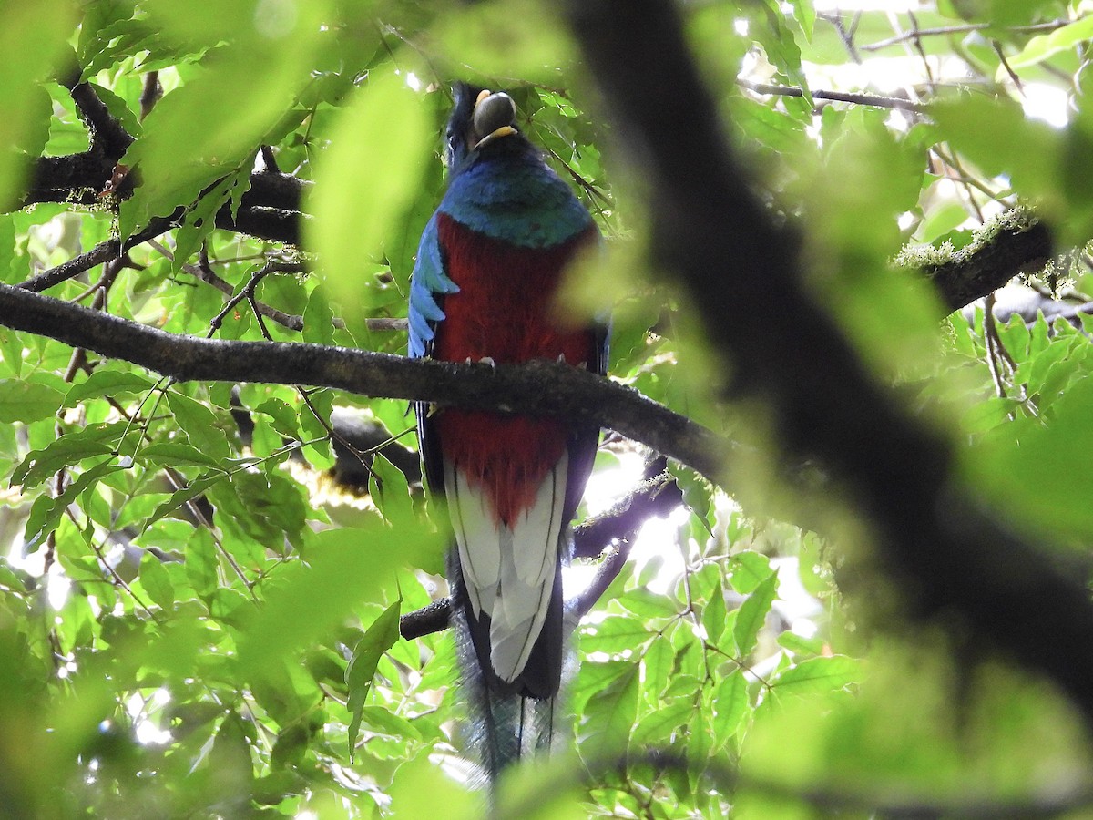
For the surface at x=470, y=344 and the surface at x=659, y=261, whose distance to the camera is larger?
Of the surface at x=470, y=344 and the surface at x=659, y=261, the one with the larger depth is the surface at x=470, y=344.
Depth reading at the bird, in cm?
Relative to the camera, the bird sits at a depth of 87.8 centimeters.
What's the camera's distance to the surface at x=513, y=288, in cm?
The estimated depth of the surface at x=513, y=288 from the camera is 85.4 centimeters.
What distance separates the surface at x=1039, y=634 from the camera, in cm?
The depth of the surface at x=1039, y=634 is 39.2 centimeters.
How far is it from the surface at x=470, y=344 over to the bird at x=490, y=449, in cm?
From the surface at x=470, y=344 to the bird at x=490, y=449 it is 6.8 centimeters.
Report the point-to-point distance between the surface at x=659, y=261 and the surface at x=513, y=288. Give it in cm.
The surface at x=659, y=261 and the surface at x=513, y=288 are 47.2 centimeters apart.
